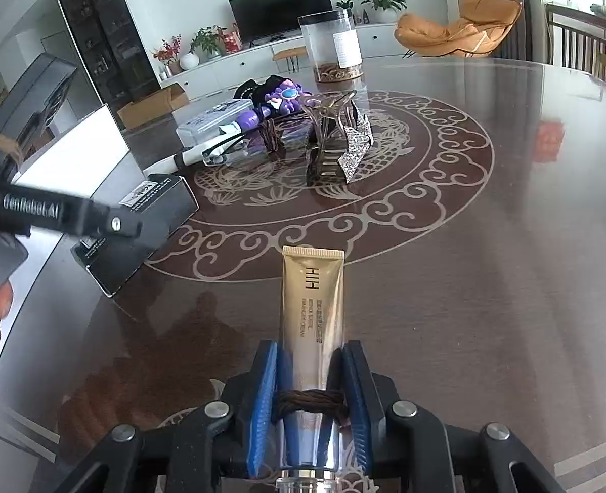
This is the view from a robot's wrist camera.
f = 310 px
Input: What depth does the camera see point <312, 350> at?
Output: ~106 millimetres.
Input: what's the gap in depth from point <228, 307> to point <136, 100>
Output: ~2535 millimetres.
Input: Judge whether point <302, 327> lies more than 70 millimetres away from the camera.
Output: Yes.
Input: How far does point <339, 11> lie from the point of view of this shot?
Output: ~377 millimetres.
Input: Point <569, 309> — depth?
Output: ~112 millimetres.
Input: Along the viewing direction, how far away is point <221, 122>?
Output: ~345 millimetres.
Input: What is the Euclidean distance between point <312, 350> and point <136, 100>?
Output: ~3520 millimetres.
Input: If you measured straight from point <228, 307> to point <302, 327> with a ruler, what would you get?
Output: ~71 millimetres.
